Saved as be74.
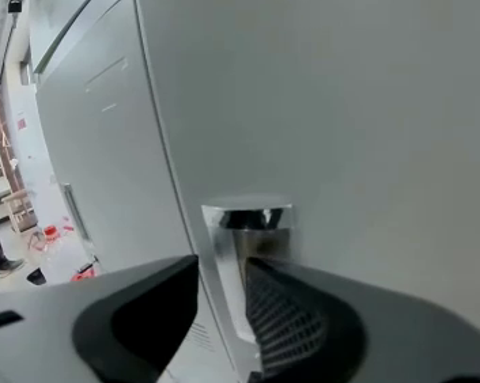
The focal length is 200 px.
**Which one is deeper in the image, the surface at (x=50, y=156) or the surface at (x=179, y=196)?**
The farther one is the surface at (x=50, y=156).

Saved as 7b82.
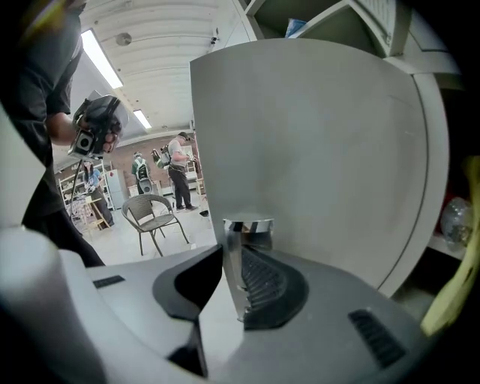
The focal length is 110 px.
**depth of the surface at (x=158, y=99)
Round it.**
The surface at (x=158, y=99) sits about 219cm away.

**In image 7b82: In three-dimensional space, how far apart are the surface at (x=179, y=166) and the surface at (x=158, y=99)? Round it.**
About 217cm, straight-line.

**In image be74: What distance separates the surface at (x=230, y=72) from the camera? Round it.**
I'd say 9cm.

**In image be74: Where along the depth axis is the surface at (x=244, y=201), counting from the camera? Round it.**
Around 13cm.

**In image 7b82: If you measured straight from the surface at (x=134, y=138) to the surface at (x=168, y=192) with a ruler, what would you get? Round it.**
~271cm

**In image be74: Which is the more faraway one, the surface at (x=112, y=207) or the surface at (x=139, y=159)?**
The surface at (x=112, y=207), I'd say.

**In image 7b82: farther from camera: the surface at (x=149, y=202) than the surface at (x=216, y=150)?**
Yep

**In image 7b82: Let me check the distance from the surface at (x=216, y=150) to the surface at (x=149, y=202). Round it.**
roughly 155cm

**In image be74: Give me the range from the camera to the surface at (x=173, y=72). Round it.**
10cm or so.

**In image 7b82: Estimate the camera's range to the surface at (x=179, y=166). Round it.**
The camera is 212cm from the surface at (x=179, y=166).

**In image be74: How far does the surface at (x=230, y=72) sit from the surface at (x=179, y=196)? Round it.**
It's about 9cm.

